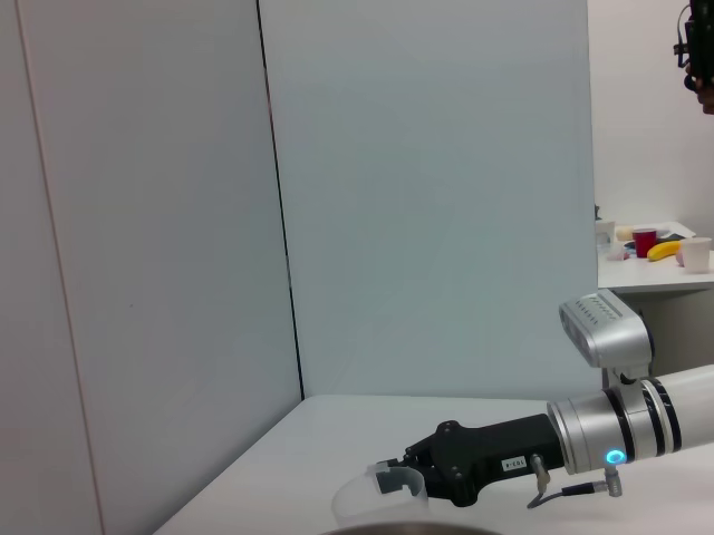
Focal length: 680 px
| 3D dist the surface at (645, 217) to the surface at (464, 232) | 195.4 centimetres |
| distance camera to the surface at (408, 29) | 83.9 centimetres |
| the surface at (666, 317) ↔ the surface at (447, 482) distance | 141.9 centimetres |
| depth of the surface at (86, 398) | 57.6 centimetres |
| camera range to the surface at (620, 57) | 249.1 centimetres |
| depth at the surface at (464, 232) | 86.5 centimetres |
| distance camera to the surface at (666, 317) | 173.4 centimetres |
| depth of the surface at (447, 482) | 51.6 centimetres |
